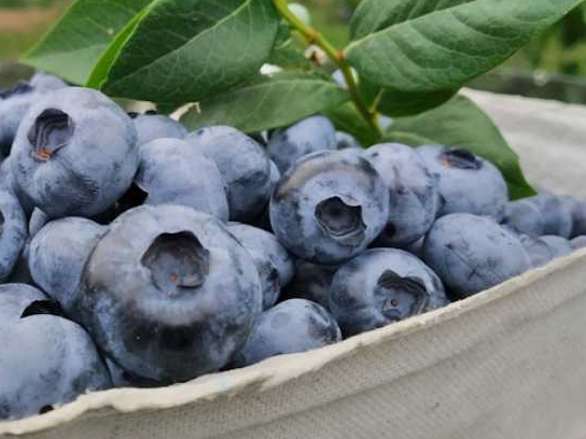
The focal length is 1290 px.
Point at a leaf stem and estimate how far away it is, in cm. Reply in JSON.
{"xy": [332, 56], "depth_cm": 18.6}
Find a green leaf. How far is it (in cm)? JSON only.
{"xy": [460, 13], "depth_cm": 17.0}
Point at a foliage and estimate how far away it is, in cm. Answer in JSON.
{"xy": [379, 60], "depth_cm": 17.7}
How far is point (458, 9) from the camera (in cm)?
17.0
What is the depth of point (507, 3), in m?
0.166
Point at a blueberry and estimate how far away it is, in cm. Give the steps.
Location: (169, 294)
Opposite edges: (98, 242), (242, 343)
Size in pixels = sqrt((242 - 98)^2 + (343 - 242)^2) = 176 px
Real size ≈ 1.8 cm
Depth = focal length * real size / size in pixels = 1290 * 1.8 / 176 = 13.2 cm
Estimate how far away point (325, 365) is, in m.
0.131
